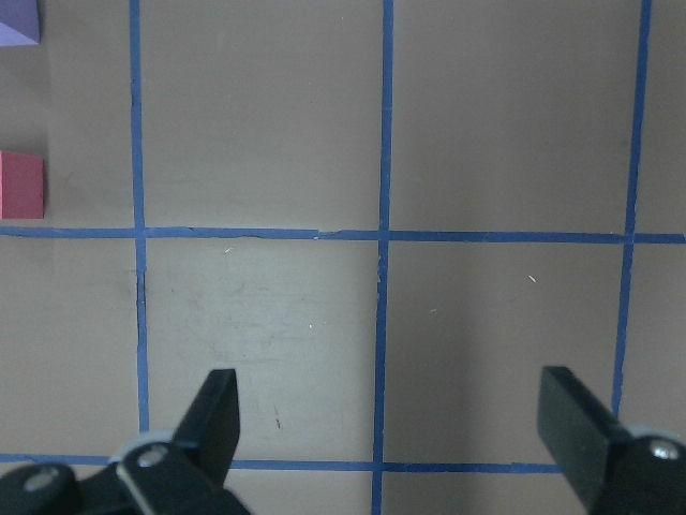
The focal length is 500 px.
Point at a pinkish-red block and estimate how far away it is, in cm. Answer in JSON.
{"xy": [19, 168], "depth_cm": 45.7}
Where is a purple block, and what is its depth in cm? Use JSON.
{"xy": [19, 29], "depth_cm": 44.8}
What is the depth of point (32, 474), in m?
0.092
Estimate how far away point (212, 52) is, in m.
0.474
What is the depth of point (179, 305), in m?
0.500
